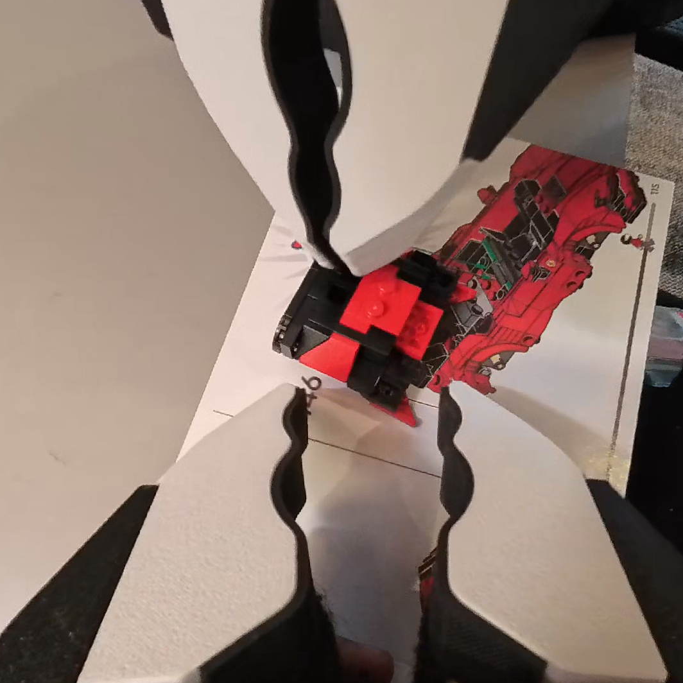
(1) I'd like to know which is nearer the camera: the spot at pixel (375, 477) or the spot at pixel (15, 649). Answer in JSON.
Solution: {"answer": "spot at pixel (15, 649)"}
(2) What's the z-distance of the instruction booklet at pixel (558, 382) from the camera in inches? Round it. Answer in JSON.
Solution: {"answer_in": 6}
(3) How long would a straight line from the instruction booklet at pixel (558, 382) to the spot at pixel (95, 452) be in inches? Round it. Answer in JSON.
Solution: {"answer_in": 5}
(4) how far away is the spot at pixel (330, 293) from the camera in this shot
Use inches. Round it. Answer in JSON.
Solution: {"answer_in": 6}
